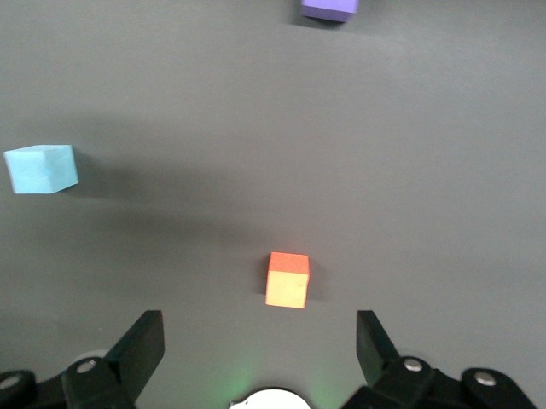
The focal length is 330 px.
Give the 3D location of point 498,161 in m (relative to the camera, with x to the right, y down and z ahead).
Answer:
(0.332, -0.066, 0.485)

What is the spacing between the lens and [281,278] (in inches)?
19.85

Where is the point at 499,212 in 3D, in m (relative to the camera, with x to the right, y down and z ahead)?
(0.350, 0.011, 0.511)

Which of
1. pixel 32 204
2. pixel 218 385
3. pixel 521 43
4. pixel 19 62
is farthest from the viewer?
pixel 218 385

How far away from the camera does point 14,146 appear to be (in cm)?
51.9

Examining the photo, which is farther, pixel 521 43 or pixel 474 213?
pixel 474 213

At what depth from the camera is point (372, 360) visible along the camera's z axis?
0.125m

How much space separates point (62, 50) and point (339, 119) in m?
0.407

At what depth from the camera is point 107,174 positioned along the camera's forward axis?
524 mm

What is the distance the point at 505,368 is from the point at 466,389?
2.225 ft

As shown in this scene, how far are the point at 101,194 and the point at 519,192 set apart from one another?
0.657 m

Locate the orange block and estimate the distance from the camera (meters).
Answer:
(288, 279), 0.504 meters

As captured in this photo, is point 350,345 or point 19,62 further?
point 350,345

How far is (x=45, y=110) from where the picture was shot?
1.629 feet

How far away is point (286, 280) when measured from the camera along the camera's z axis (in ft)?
1.656

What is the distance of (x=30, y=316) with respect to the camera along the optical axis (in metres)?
0.625

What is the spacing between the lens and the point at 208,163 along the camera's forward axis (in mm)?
509

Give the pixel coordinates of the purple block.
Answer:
(329,8)

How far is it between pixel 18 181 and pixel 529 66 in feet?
2.394
